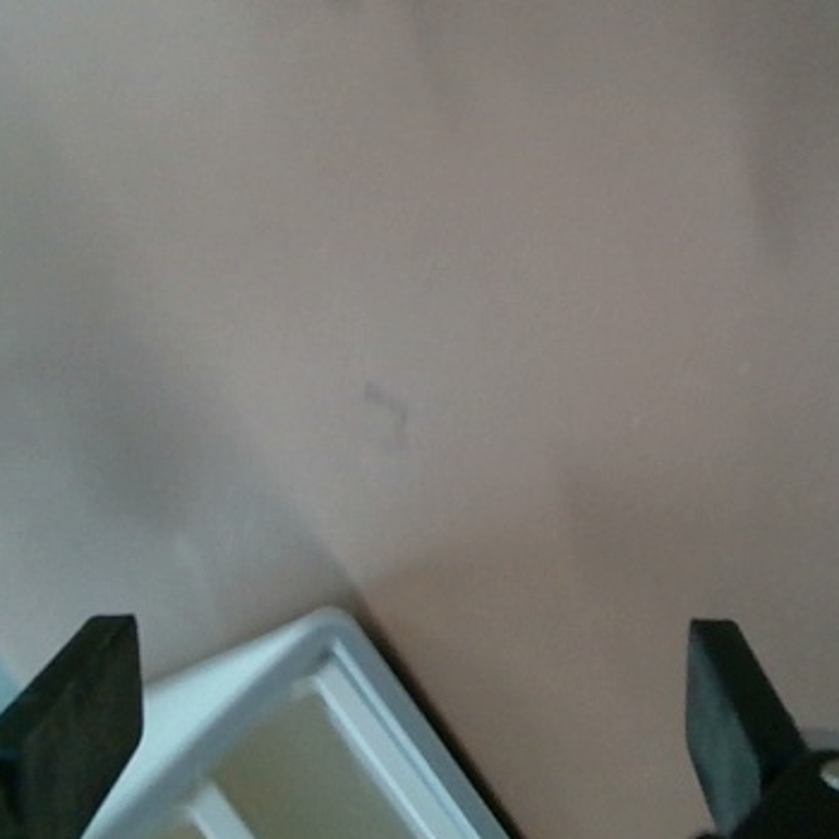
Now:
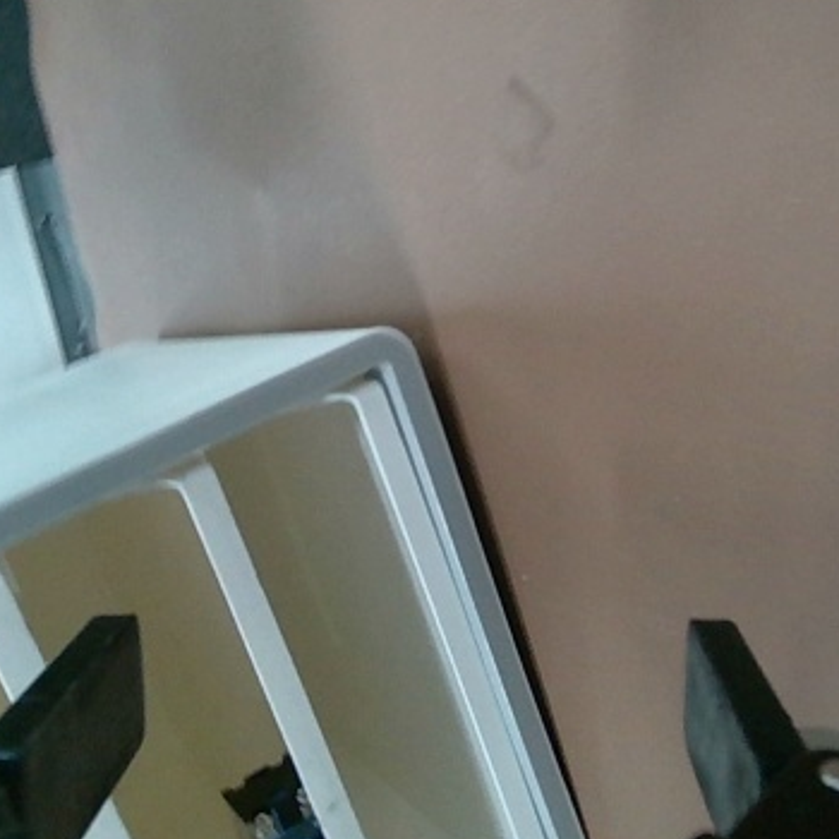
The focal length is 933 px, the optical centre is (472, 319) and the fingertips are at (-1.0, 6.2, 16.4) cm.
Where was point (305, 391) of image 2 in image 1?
[276, 686]
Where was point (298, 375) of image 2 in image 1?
[266, 672]
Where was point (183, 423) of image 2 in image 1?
[180, 748]
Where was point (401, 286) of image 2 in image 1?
[326, 572]
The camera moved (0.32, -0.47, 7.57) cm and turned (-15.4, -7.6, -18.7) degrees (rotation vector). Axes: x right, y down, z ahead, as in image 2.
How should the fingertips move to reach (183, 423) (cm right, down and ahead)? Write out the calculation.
In image 1: (180, 748)
Lens distortion: small
Corrected for the turn = (180, 748) rotated by (15.4, 7.6, 18.7) degrees = (254, 383)
Disparity in x = 254 - 183 = 71 px
Pixels from centre = 254 - 472 = -218 px
Depth = (focal length × move right - pixels from centre × move ahead) / disparity = (933 × 0.32 - (-218) × 7.57) / 71 = (298.56 - (-1650.26)) / 71 = 1948.82 / 71 = 27.4 cm
Right of the camera = (x - centre x) × depth / focal length = (183 - 472) × 27.4 / 933 = -8.5 cm
Down from the camera = (y - centre y) × depth / focal length = (423 - 319) × 27.4 / 933 = 3.1 cm
Offset = (right, down, depth) - fingertips = (-8.5, 3.1, 27.4) - (-1.0, 6.2, 16.4) = (-7.5, -3.1, 11.0) cm
Would closing now pinch that exact spot? no
